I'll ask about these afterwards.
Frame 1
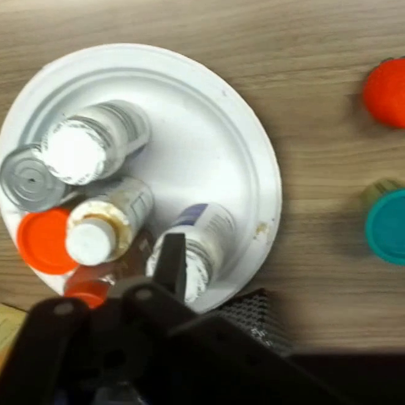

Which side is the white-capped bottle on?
Left

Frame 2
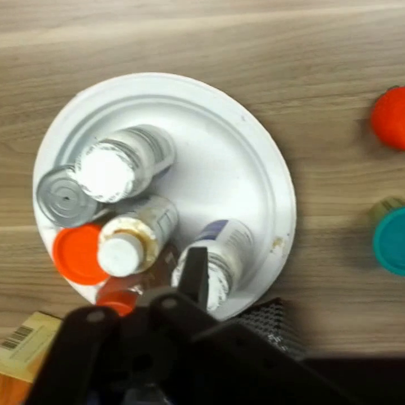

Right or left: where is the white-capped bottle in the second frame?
Left

